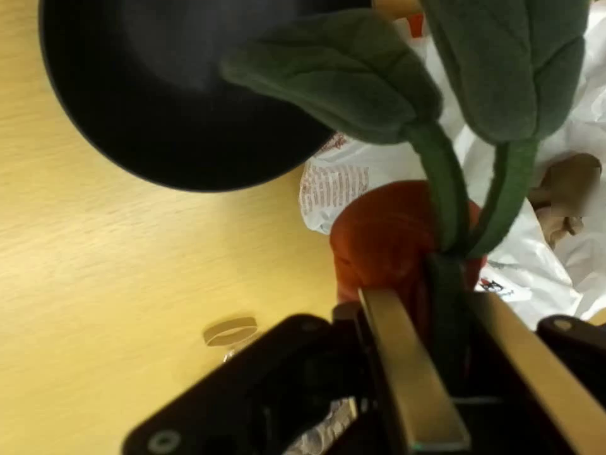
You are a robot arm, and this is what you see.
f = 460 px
The camera is separated from the red plush radish at column 384, row 234 by 14.0 cm.
When the point at column 222, row 214 and the point at column 562, row 42 are compared by camera distance, the farther is the point at column 222, row 214.
The point at column 222, row 214 and the red plush radish at column 384, row 234 are 28.6 cm apart.
